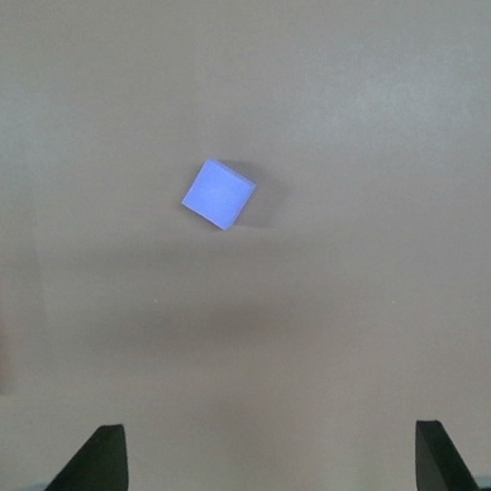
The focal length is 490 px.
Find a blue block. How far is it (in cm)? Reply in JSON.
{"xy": [218, 194], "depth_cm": 55.9}
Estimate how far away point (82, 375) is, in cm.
66.8
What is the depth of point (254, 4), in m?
0.58
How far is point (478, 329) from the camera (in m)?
0.65
